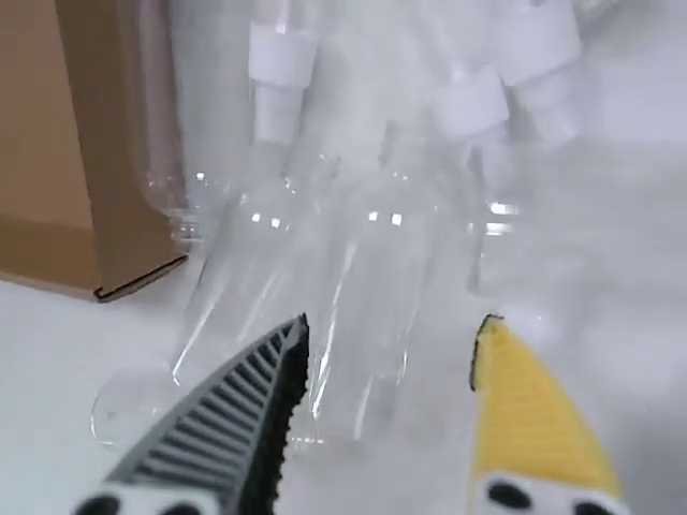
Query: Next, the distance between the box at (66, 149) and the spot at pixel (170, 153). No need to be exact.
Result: 7 centimeters
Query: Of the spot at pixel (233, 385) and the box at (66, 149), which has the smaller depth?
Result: the spot at pixel (233, 385)
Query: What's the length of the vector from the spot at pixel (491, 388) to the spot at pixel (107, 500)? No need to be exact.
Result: 7 centimeters
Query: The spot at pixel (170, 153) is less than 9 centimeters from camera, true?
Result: no
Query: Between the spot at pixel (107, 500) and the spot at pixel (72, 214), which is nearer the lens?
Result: the spot at pixel (107, 500)
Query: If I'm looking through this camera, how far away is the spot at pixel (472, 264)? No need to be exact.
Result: 18 centimeters
